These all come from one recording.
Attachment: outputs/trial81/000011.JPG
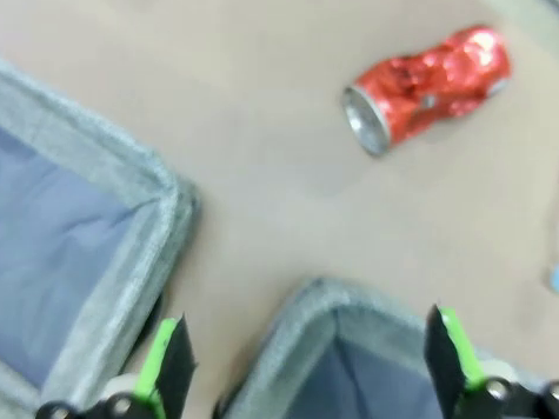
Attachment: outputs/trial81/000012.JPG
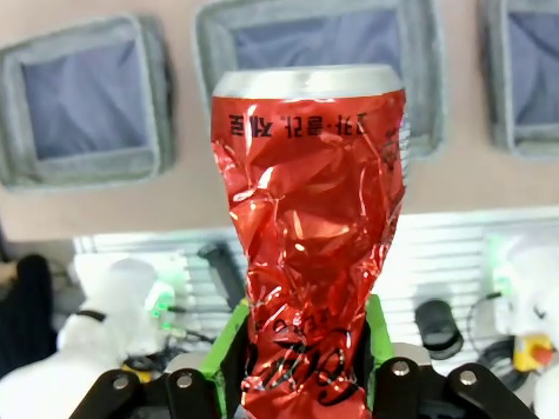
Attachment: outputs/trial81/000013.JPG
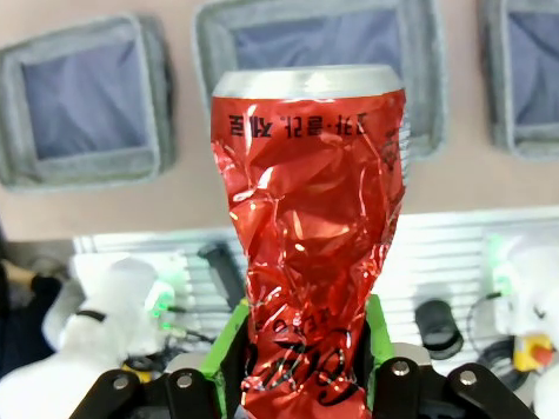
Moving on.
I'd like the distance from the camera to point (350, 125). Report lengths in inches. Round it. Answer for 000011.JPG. It's roughly 12 inches from the lens.
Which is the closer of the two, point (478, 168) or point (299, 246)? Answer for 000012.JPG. Looks like point (299, 246).
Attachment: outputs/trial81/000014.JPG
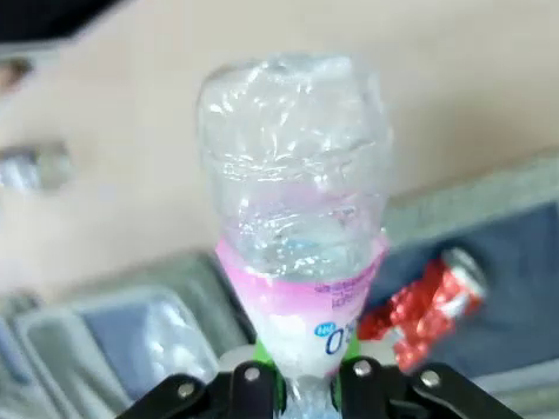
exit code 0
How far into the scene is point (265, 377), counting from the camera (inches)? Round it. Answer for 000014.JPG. Roughly 4 inches.
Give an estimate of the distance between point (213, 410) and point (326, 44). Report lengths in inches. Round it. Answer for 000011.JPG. Straight line: 11 inches.
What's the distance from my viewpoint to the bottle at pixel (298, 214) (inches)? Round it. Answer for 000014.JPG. Depth: 4 inches.
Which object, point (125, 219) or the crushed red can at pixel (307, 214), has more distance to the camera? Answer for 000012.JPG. Point (125, 219) is further away.
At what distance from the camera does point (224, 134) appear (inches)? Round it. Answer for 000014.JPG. The depth is 3 inches.
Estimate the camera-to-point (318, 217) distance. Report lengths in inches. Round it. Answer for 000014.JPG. The camera is 4 inches from point (318, 217).
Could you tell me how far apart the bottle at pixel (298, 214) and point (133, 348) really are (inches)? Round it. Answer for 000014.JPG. 20 inches or so.
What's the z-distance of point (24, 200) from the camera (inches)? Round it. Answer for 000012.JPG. It's roughly 26 inches from the lens.
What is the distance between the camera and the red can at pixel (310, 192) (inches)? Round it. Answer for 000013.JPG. That's 4 inches.
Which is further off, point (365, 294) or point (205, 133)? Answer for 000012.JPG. It would be point (205, 133).
